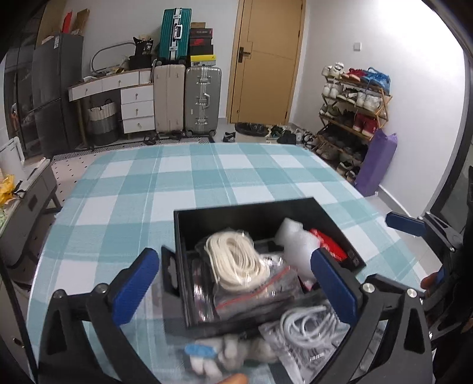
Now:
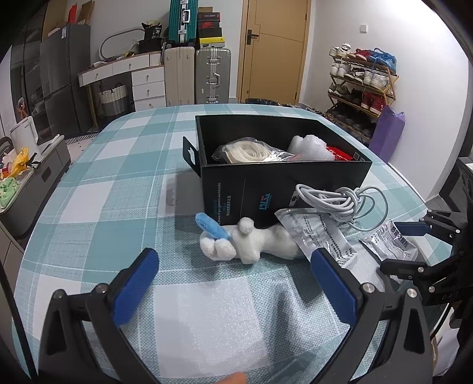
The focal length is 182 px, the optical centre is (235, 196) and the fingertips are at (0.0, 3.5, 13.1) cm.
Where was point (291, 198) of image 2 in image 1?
[276, 311]
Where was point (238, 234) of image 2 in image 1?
[223, 358]
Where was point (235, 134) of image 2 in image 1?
[220, 224]
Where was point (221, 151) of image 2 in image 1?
[205, 251]
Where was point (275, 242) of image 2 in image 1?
[257, 354]
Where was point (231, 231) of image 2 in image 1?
[217, 351]
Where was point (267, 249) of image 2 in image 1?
[249, 357]
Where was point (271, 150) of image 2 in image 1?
[259, 254]
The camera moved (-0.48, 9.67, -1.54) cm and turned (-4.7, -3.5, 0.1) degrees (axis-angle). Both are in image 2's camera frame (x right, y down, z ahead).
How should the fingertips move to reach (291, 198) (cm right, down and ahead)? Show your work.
Same point in image 1: (276, 311)
Lens distortion: too large to triangulate
Depth: about 15.7 cm
Right of the camera = (x - centre x) * depth / focal length = (291 - 235) * 15.7 / 182 = 4.8 cm
Down from the camera = (y - centre y) * depth / focal length = (198 - 196) * 15.7 / 182 = 0.2 cm
From the fingertips = (right, down, depth) - fingertips = (4.8, 0.2, 15.7) - (0.0, 3.5, 13.1) = (4.8, -3.3, 2.6) cm
Between the fingers? no
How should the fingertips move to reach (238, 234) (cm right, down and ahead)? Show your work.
Same point in image 1: (223, 358)
Lens distortion: too large to triangulate
Depth: about 13.2 cm
Right of the camera = (x - centre x) * depth / focal length = (238 - 235) * 13.2 / 182 = 0.2 cm
Down from the camera = (y - centre y) * depth / focal length = (234 - 196) * 13.2 / 182 = 2.8 cm
From the fingertips = (right, down, depth) - fingertips = (0.2, 2.8, 13.2) - (0.0, 3.5, 13.1) = (0.2, -0.7, 0.1) cm
Between the fingers? yes
